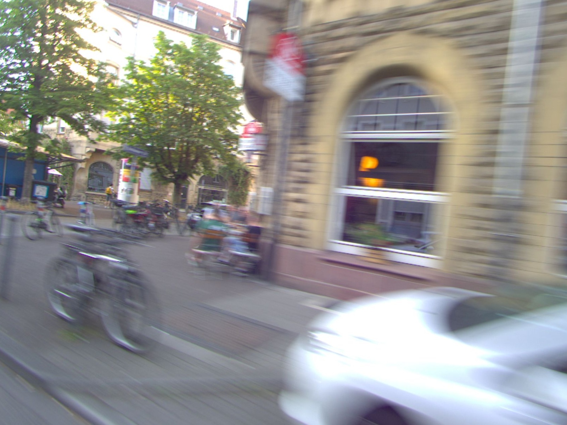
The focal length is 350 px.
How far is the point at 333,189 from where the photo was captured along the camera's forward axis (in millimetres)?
6088

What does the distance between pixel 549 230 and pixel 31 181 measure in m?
19.5

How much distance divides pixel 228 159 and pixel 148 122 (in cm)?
564

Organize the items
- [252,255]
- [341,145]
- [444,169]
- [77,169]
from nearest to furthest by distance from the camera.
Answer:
[444,169] < [341,145] < [252,255] < [77,169]

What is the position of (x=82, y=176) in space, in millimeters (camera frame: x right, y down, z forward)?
(-16205, -2811, 29279)

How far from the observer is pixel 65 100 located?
15978 mm

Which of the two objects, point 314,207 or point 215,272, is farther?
point 215,272

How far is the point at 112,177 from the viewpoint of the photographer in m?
30.3

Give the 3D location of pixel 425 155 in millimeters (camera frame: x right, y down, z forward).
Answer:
(4320, -1661, 10478)

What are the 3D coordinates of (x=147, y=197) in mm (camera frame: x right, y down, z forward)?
(-11826, -1273, 31222)

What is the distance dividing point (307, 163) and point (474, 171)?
2.69 metres

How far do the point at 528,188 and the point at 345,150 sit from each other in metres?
2.89

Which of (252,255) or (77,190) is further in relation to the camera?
(77,190)

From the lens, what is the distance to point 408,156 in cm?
1048

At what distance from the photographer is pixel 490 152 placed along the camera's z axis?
4.65 meters

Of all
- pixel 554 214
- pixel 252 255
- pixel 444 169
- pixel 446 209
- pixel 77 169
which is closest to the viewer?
pixel 554 214

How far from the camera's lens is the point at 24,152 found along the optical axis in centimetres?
1756

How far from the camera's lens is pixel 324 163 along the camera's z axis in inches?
237

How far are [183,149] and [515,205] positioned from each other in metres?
22.1

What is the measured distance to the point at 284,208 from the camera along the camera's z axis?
6469 mm

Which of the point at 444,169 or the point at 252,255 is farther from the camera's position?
the point at 252,255

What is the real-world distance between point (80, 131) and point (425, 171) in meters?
16.4

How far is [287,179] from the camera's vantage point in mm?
6429
